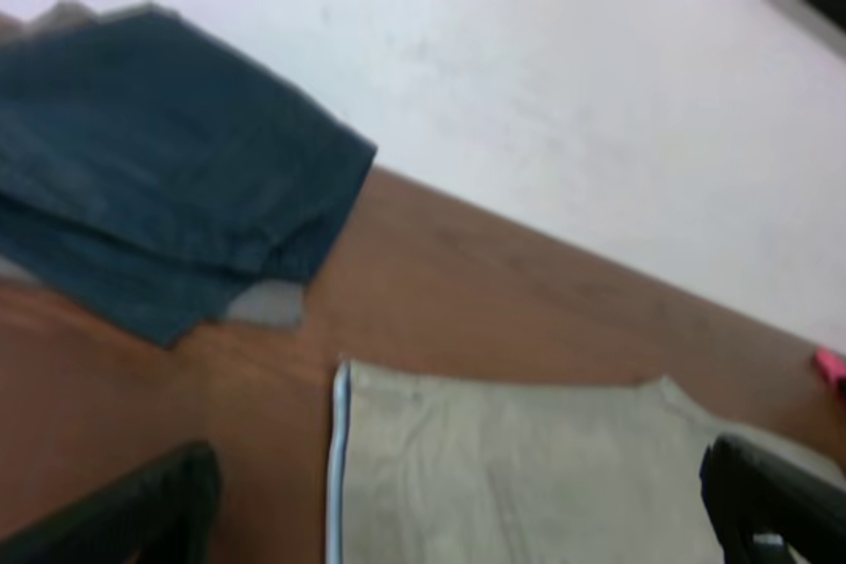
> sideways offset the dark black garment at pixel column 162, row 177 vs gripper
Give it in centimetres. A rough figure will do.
left by 22
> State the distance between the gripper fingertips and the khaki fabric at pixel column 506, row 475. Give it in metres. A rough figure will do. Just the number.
0.29
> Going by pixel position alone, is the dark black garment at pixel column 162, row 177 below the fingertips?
no
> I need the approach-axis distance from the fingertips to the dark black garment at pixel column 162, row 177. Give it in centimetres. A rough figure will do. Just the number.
29
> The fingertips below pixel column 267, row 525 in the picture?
no
